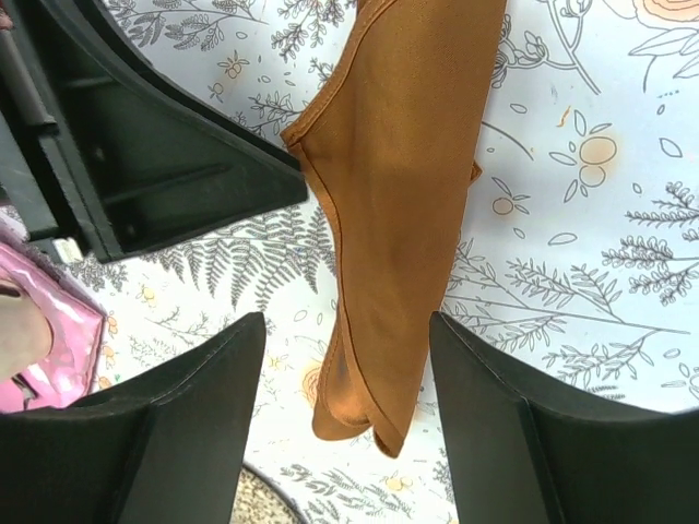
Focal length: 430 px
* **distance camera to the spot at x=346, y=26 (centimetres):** 19
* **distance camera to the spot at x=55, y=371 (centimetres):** 39
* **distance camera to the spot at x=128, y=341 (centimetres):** 35
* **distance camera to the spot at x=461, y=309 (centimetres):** 22
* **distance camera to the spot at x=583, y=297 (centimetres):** 19
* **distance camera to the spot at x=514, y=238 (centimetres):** 20
